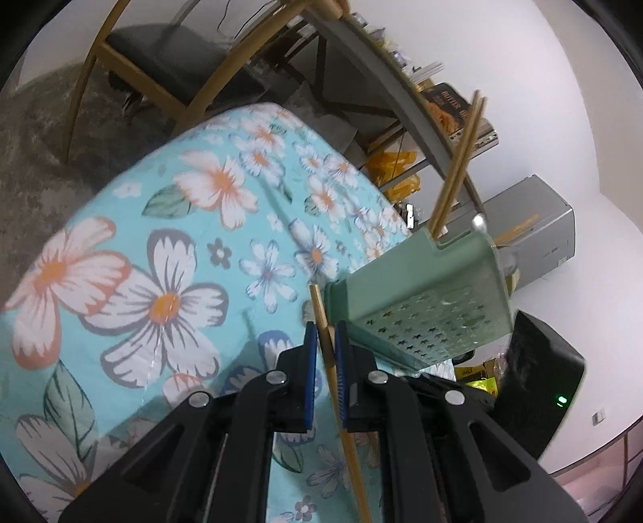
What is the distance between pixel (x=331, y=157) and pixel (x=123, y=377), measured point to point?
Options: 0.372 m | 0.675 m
0.372 m
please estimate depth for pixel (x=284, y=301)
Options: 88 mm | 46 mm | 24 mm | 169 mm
169 mm
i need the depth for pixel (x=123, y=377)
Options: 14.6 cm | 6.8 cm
6.8 cm
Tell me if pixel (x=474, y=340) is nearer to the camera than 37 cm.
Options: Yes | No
Yes
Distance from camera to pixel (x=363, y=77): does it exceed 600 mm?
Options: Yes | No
Yes
